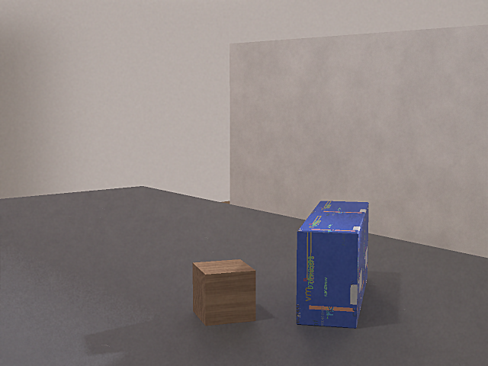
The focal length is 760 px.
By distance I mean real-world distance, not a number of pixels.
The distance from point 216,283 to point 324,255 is 79 mm.
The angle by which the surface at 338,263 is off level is 90°.
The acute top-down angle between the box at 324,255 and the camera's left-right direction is 78°.
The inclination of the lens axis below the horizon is 7°.
